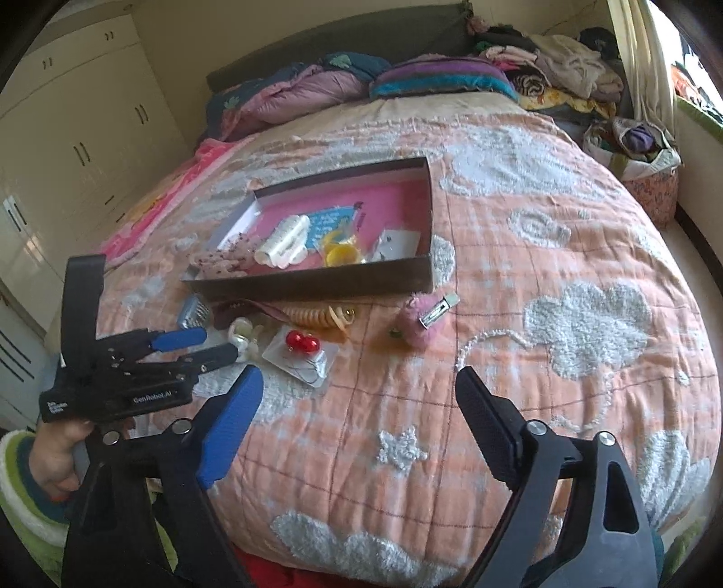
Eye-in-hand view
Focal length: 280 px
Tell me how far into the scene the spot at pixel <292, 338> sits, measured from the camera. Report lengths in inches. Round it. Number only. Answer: 9
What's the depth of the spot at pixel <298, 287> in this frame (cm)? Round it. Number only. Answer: 26
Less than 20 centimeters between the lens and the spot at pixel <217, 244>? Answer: No.
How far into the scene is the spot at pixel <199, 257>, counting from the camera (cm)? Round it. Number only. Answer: 32
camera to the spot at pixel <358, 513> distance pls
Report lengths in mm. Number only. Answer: 145
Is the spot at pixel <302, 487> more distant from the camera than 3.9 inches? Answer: Yes.
